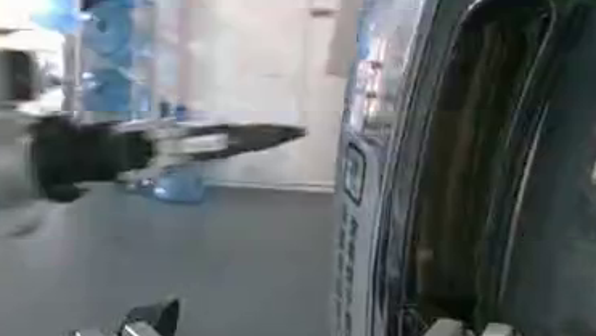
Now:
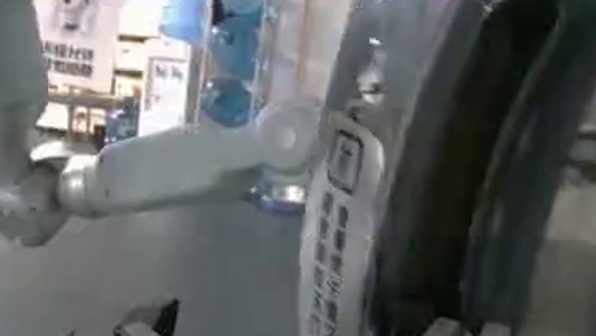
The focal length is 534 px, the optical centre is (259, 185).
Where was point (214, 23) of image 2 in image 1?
[84, 9]
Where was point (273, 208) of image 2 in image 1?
[172, 200]
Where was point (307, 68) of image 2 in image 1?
[190, 50]
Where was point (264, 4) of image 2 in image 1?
out of view
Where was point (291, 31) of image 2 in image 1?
[170, 13]
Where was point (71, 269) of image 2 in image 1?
out of view
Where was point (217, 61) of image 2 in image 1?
[92, 50]
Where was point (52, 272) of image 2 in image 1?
out of view
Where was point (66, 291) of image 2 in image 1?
out of view
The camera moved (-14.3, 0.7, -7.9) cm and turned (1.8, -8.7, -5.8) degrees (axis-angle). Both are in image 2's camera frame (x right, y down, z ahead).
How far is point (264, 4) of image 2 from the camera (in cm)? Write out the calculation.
In image 1: out of view, so can't triangulate
Depth ~ 309.0 cm
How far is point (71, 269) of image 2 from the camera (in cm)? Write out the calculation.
In image 1: out of view, so can't triangulate
Depth ~ 167.7 cm
